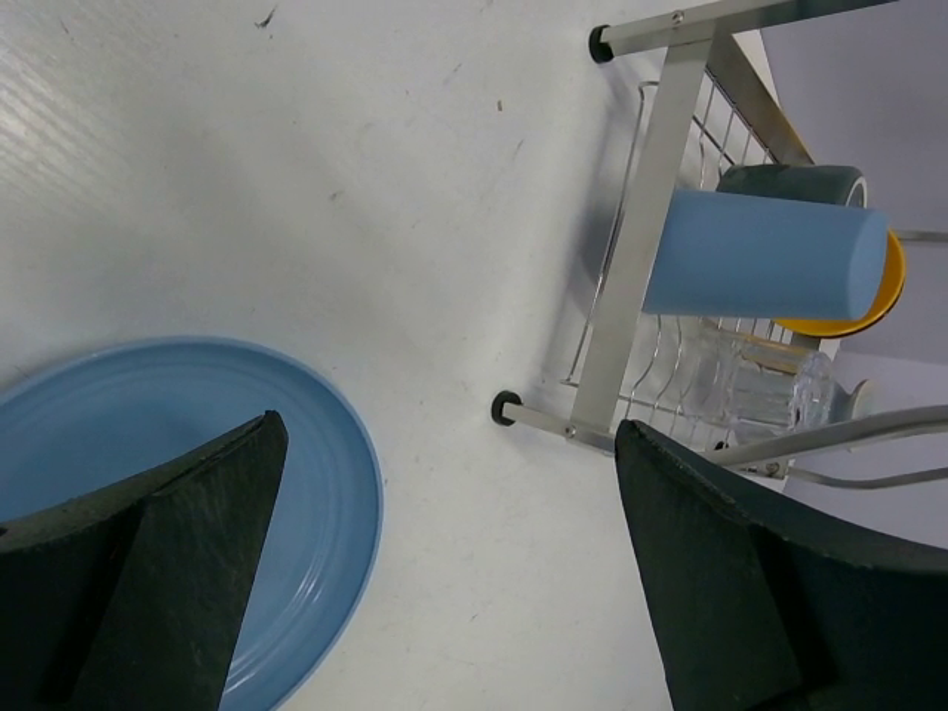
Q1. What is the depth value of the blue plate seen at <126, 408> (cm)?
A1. 23.5

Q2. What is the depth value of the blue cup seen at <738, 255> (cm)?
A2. 32.9

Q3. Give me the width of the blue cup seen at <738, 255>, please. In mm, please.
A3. 67

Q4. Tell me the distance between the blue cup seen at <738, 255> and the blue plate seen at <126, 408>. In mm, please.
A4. 318

